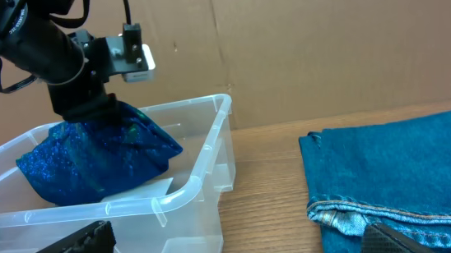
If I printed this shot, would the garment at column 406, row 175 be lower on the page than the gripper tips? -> no
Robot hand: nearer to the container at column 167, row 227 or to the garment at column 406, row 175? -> container
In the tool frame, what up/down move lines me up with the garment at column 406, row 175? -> down: 3.8 inches
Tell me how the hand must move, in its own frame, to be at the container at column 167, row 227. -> left: 2.4 inches, down: 3.6 inches and forward: 4.1 inches
